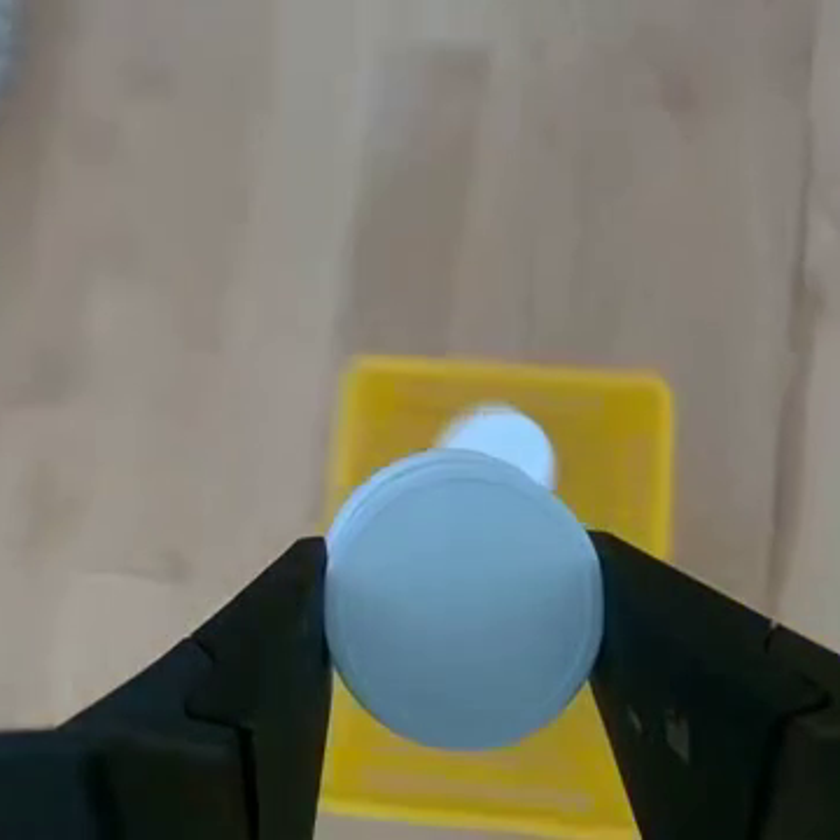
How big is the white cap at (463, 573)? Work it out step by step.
Real span ≈ 3.6 cm
Endpoints: (463, 451), (463, 747)
Span in the image = 747 − 451 = 296 px
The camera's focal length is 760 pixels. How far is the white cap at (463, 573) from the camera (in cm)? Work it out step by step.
Depth = focal length × real span ÷ span in the image = 760 × 3.6 ÷ 296 = 9.2 cm
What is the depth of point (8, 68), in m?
0.337
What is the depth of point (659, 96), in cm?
32.6
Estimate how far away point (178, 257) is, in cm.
32.9
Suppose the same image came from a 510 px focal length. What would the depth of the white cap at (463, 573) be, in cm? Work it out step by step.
Depth = focal length × real span ÷ span in the image = 510 × 3.6 ÷ 296 = 6.2 cm
